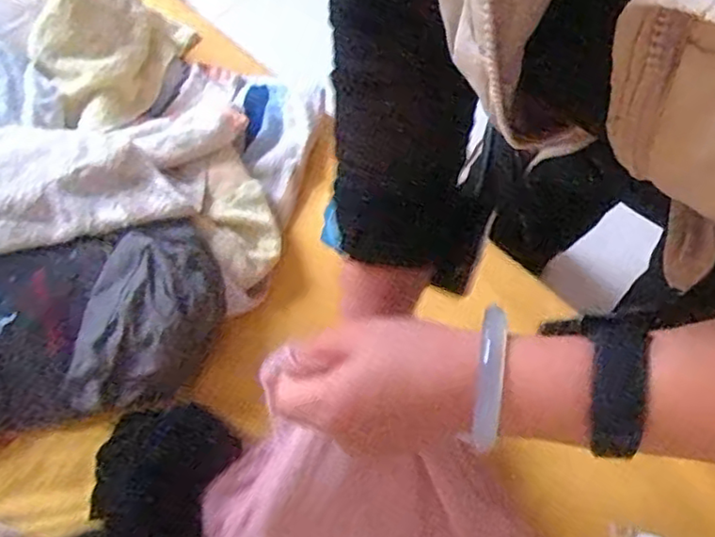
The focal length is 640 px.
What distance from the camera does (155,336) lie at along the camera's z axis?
0.604m

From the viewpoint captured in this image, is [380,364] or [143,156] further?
[143,156]

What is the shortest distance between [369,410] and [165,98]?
559 millimetres

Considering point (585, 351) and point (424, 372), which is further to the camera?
point (424, 372)

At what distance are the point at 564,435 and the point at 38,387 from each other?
51.7 centimetres

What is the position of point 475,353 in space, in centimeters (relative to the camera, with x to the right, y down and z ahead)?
(6.0, 4.3, 31.3)

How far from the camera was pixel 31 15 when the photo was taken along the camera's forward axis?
72.3cm

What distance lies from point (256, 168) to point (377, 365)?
43.9cm

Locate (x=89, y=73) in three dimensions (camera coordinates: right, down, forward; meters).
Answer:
(-0.269, -0.199, 0.717)

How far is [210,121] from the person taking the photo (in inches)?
27.98

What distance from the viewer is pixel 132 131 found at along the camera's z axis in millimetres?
700

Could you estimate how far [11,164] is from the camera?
641mm

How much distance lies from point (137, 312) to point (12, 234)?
0.436 ft

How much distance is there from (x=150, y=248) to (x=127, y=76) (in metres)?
0.215

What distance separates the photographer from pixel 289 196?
2.295 ft

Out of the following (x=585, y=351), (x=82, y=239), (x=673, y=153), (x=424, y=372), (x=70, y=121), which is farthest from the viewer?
(x=70, y=121)

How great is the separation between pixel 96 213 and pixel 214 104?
183 mm

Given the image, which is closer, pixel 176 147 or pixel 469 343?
pixel 469 343

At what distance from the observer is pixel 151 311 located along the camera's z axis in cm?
60.2

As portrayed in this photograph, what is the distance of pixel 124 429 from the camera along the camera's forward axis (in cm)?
62.5

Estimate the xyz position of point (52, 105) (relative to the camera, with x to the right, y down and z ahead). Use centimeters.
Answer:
(-30.0, -16.1, 70.3)

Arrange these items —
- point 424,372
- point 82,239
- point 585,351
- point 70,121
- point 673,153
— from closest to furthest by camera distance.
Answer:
point 673,153 → point 585,351 → point 424,372 → point 82,239 → point 70,121

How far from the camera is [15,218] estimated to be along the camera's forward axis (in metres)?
0.624
